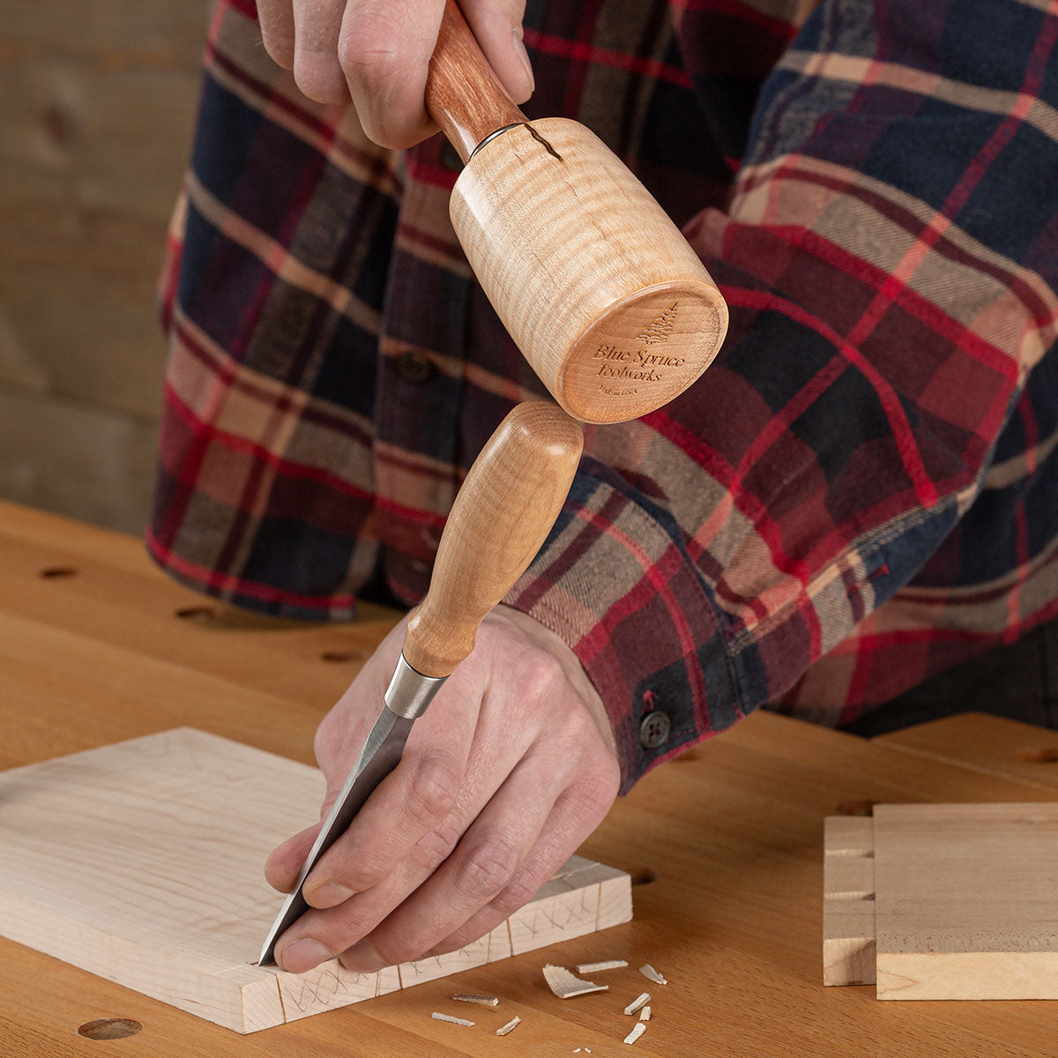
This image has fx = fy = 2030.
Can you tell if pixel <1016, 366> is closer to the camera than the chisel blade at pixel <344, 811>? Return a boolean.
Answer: False
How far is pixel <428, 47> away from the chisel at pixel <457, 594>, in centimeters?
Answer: 19.6 cm.
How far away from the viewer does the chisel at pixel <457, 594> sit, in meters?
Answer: 0.726 m.
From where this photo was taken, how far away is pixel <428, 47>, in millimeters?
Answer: 724 mm.
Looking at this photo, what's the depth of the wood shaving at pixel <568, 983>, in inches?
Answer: 31.3 in.
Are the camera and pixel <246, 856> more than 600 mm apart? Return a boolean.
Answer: True
